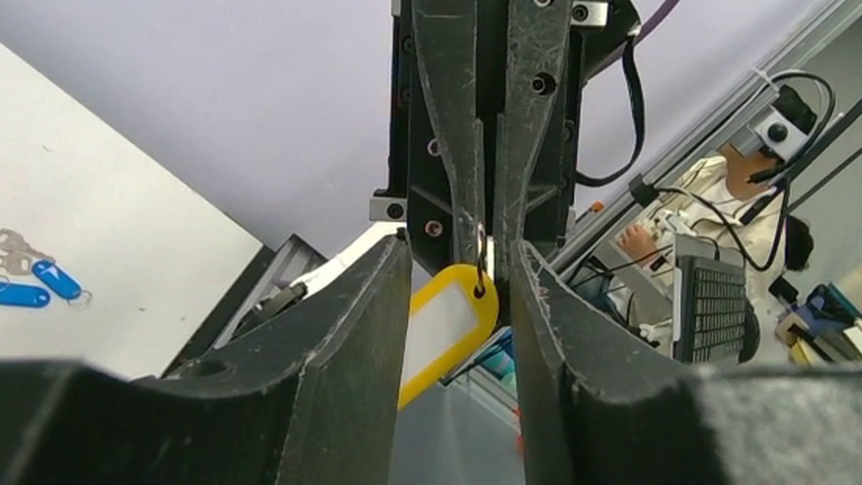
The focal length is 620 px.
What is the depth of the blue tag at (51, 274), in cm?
56.2
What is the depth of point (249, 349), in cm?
8.1
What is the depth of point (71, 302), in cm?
55.9
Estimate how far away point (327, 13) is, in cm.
76.4
